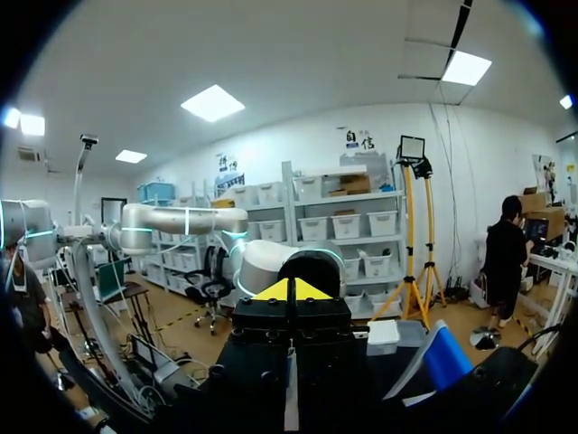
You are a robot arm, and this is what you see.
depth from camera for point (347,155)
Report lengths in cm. 226.2 cm
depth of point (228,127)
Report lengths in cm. 260.1 cm
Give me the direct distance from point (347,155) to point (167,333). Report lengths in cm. 307.1 cm
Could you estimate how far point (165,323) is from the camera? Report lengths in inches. 66.4 in
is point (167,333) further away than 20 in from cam yes
